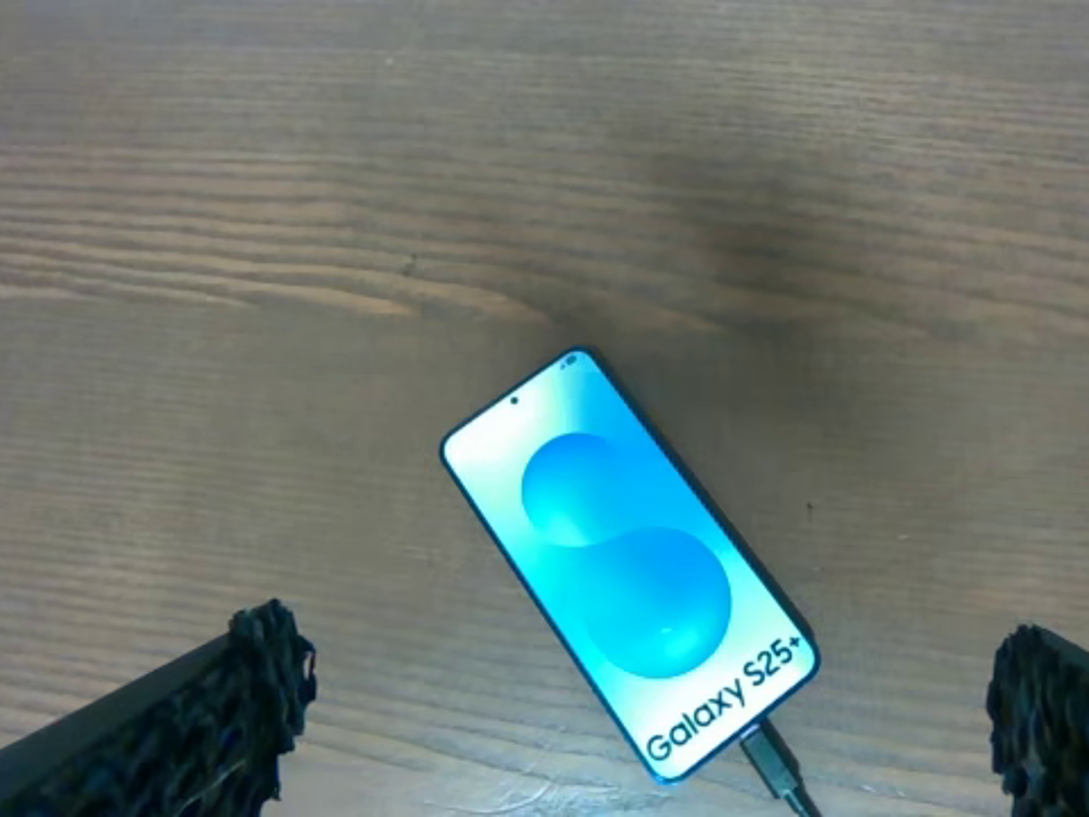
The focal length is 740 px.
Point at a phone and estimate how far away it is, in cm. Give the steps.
Location: (679, 627)
Edge pixels: (510, 388), (746, 725)
Span in pixels = sqrt((746 - 510)^2 + (725 - 388)^2) = 411 px
Physical span ≈ 15.4 cm
Distance from the camera = focal length * physical span / span in pixels = 740 * 15.4 / 411 = 27.7 cm
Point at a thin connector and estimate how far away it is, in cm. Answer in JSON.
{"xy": [765, 747], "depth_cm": 26.2}
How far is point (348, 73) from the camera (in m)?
0.362
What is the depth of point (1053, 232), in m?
0.319
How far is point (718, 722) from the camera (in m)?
0.260
